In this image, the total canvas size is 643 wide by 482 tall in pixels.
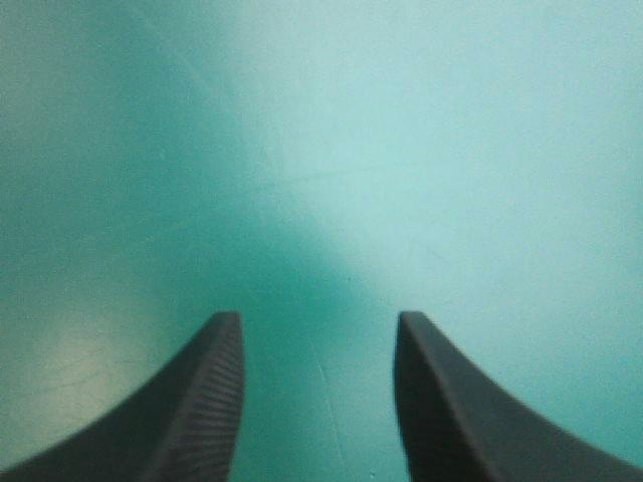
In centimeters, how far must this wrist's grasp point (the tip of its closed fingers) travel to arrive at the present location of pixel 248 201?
11.6

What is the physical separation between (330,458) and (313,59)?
18.0cm

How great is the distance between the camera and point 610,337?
0.745 ft

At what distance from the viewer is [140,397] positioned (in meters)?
0.080

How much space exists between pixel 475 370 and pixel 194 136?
0.170 m

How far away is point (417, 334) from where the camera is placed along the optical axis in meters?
0.102

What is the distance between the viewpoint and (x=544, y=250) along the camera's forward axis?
8.90 inches

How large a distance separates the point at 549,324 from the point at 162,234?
0.587 feet

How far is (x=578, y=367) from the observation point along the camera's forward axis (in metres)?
0.227

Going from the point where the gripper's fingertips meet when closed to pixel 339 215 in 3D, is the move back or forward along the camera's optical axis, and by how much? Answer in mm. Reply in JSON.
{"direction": "forward", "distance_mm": 105}

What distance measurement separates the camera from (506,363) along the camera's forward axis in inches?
8.90

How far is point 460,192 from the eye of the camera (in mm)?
225

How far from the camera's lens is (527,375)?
0.226 metres

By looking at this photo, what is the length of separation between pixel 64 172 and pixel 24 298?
0.059m

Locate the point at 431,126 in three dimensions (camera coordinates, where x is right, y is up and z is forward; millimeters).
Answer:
(52, 41, 225)

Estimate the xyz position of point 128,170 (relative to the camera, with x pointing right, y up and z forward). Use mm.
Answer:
(-85, 21, 223)

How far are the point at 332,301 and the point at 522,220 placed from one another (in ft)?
0.308

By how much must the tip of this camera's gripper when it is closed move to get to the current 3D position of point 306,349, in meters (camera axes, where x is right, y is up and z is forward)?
(-0.006, -0.029, 0.105)

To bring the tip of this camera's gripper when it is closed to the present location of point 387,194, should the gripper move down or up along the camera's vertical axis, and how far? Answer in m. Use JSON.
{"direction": "up", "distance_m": 0.042}

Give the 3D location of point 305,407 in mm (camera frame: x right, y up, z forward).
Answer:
(-5, -86, 224)

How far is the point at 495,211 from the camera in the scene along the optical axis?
0.226m

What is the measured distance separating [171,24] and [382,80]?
9.7 centimetres
